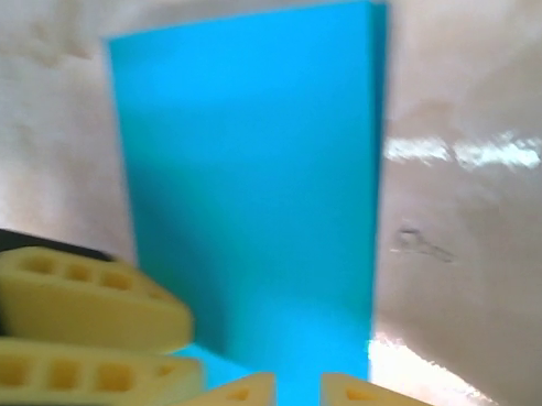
Out of point column 282, row 177 and point column 322, row 393, which one is the farther away? Reply in plain English.

Point column 282, row 177, it's more distant.

How far back from the lens is point column 74, row 295 (cm)? Reply in plain English.

About 12.8cm.

depth from camera for point column 129, row 318
Answer in cm. Reply in plain English.

It's 13.6cm away.

From this vantage point, how far off is the paper at pixel column 252, row 180 (cm)? Reply in plain English.

Approximately 12.3cm.

Roughly how far is the paper at pixel column 252, row 180 from point column 282, row 177 in the actual scene (cm)? Reply in plain English.

About 1.0cm apart.

